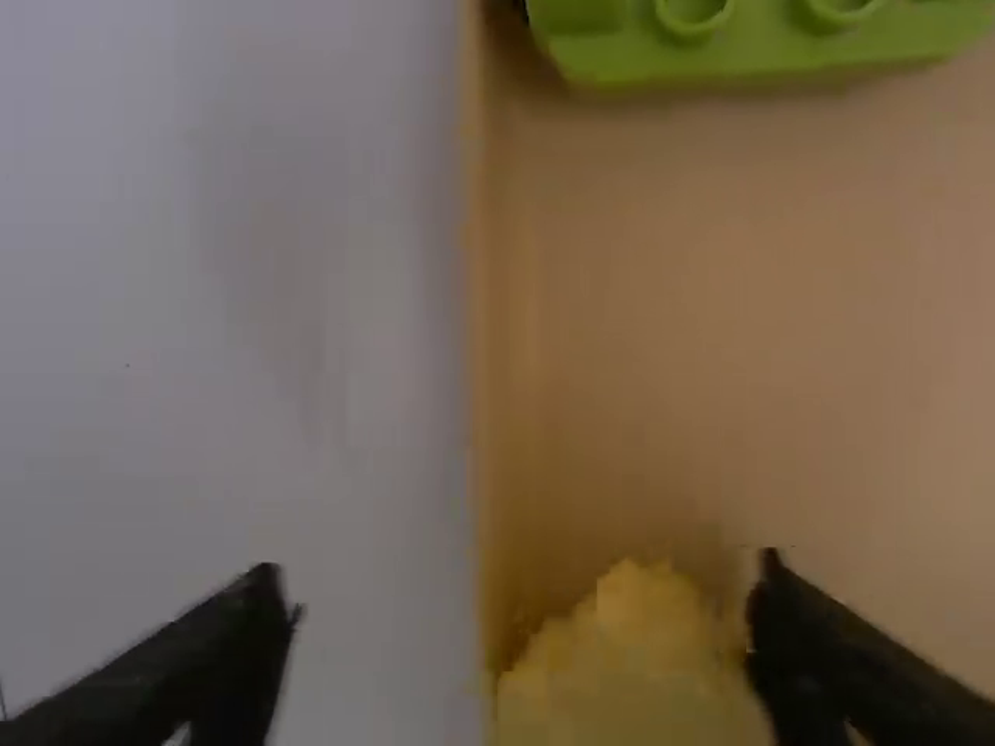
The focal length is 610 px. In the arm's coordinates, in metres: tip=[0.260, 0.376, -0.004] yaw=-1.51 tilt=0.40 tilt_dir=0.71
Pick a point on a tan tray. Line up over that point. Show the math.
Tan tray: at (734, 294)
Where the gripper would land: (539, 549)
Offset right in the picture ≈ 0.032 m
Offset up in the picture ≈ 0.047 m
Picture right, in the arm's axes = (cos(yaw), sin(yaw)) = (cos(-1.51), sin(-1.51)) = (0.061, -0.998)
Picture up, in the arm's axes = (-sin(yaw), cos(yaw)) = (0.998, 0.061)
Move = offset right × picture right + offset up × picture up = 0.032 × (0.061, -0.998) + 0.047 × (0.998, 0.061) = (0.049, -0.029) m
Target = tip + move = (0.260, 0.376) + (0.049, -0.029) = (0.309, 0.347) m
Distance to move = √(0.049² + (-0.029)²) = 0.057 m
Lined up before the move (within 0.02 m)? 0.057 ≥ 0.02, so no
